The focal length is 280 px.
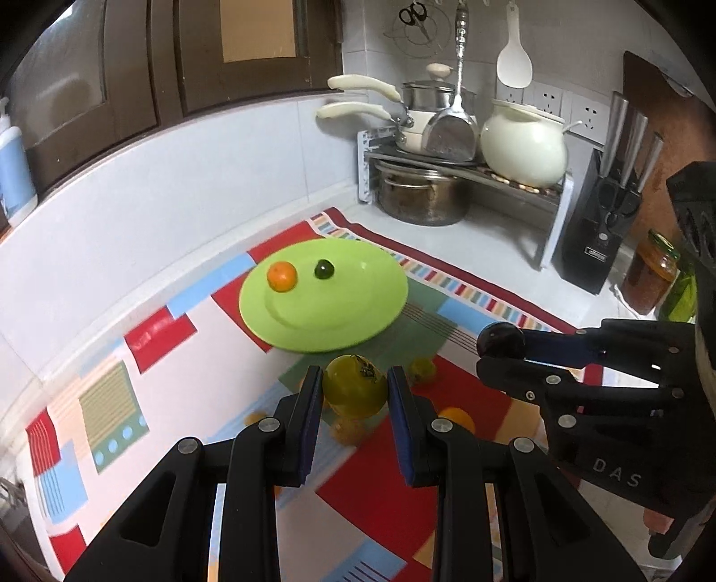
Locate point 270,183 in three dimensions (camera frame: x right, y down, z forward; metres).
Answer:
(-0.142, -0.203, 0.417)

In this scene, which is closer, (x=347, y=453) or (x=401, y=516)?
(x=401, y=516)

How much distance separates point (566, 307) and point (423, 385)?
0.276 meters

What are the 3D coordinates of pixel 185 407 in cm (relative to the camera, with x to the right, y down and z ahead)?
(-18.6, 11.4, 24.4)

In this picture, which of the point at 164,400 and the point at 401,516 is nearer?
the point at 401,516

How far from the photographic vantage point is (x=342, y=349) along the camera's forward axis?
299 millimetres

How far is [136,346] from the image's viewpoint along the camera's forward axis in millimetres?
295

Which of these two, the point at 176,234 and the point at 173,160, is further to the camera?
the point at 176,234

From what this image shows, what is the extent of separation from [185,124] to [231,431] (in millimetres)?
395

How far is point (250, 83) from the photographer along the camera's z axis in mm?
337

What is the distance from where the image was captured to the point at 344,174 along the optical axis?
0.534 metres

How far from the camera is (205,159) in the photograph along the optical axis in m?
0.309

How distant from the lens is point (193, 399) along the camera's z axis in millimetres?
252

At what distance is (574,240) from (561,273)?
2.66 inches

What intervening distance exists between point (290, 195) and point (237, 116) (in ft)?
0.592

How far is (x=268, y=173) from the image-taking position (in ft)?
1.322

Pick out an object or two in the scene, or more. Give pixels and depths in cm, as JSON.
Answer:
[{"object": "round lime-green plate", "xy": [358, 323], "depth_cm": 31.2}, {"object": "patterned colourful mat", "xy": [179, 394], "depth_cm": 25.5}, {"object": "small dark green fruit", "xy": [323, 269], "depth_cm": 37.1}, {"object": "dark stem scar", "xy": [366, 369], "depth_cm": 11.0}, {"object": "small orange citrus", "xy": [282, 276], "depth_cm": 35.0}]

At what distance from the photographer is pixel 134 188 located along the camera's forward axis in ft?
0.811
